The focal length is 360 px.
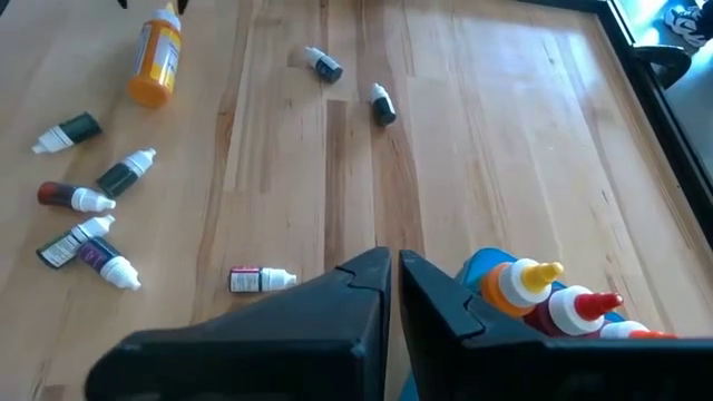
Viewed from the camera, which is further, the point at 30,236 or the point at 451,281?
the point at 30,236

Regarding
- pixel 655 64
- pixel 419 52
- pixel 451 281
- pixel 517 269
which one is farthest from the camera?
pixel 655 64

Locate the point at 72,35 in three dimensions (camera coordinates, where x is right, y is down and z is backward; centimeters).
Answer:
(-28.4, -16.1, -35.0)

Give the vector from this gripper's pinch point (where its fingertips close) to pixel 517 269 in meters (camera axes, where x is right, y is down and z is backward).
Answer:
(0.083, 0.024, -0.110)

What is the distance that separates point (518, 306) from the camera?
0.219 metres

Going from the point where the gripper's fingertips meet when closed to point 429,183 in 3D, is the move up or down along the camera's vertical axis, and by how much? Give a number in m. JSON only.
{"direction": "up", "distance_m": 0.035}

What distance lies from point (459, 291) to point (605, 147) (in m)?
0.439

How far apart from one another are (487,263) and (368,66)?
0.260m

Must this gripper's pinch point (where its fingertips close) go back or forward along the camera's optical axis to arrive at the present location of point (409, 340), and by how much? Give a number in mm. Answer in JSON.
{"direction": "back", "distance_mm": 18}

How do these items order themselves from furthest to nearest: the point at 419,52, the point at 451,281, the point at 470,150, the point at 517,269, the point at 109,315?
the point at 419,52 > the point at 470,150 > the point at 109,315 > the point at 517,269 > the point at 451,281

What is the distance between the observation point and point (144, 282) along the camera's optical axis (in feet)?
0.873

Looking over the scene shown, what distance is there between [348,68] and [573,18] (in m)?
0.369

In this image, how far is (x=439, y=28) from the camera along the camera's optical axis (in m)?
0.458

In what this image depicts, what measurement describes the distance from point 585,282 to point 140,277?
14.95 inches

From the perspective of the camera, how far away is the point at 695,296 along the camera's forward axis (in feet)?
1.148

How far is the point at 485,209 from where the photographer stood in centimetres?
35.1

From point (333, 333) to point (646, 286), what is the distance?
40.7 centimetres

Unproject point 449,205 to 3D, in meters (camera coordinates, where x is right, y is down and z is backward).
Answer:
(0.082, 0.005, -0.345)

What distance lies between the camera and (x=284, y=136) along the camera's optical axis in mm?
345

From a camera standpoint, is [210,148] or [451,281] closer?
[451,281]

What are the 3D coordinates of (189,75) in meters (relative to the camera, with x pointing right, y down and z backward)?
(-0.172, -0.123, -0.355)

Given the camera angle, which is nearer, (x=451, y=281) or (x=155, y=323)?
(x=451, y=281)

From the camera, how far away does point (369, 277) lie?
0.274ft

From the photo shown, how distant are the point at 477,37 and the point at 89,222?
46.1 cm

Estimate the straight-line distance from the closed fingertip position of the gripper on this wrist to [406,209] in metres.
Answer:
0.228

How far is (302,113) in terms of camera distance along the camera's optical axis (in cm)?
36.1

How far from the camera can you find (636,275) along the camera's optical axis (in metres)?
0.349
